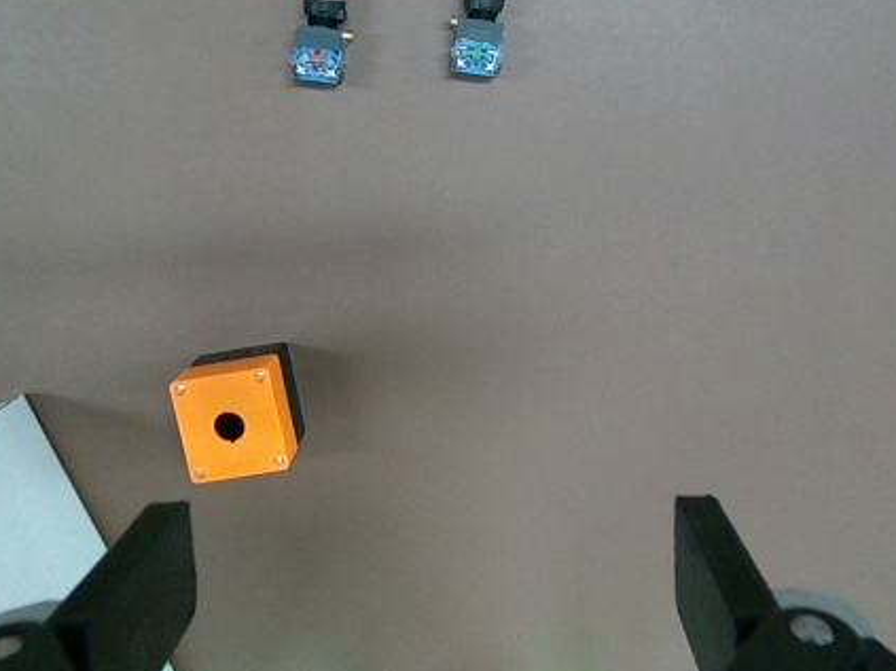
**How far is the orange box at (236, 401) from my fingertips (cm)? Digits only.**
45

